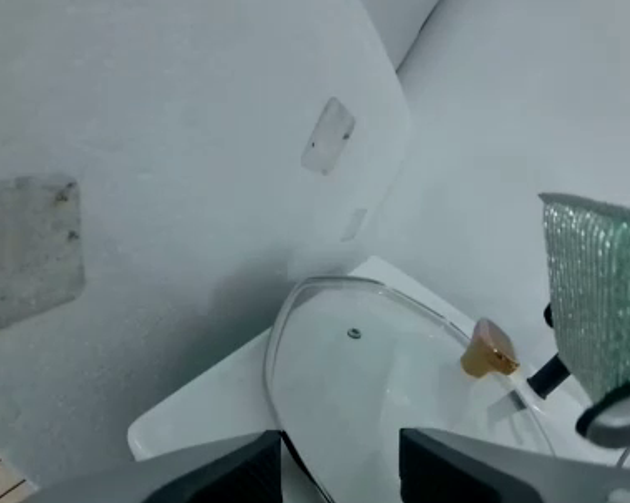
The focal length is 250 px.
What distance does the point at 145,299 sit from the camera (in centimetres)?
12.8

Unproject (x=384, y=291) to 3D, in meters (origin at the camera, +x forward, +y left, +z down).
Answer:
(0.305, -0.088, 0.048)

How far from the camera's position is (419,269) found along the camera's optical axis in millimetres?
431

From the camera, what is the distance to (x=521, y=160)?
1.098 ft

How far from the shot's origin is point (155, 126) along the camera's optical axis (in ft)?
0.315

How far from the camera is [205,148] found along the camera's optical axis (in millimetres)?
123

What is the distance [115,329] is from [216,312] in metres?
0.083

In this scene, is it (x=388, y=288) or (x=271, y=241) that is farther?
(x=388, y=288)

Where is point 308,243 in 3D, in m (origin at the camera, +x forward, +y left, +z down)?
(0.280, 0.007, -0.009)

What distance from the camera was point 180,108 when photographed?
10.1 cm

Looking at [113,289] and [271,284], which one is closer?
[113,289]

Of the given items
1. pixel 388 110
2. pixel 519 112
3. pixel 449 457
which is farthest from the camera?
pixel 519 112

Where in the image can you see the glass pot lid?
(358, 390)

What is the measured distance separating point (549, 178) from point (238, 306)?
488 millimetres

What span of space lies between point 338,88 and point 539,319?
0.475m

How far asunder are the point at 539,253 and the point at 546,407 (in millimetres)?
259

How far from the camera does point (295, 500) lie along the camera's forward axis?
73 mm

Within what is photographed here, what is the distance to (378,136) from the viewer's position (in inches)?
11.36
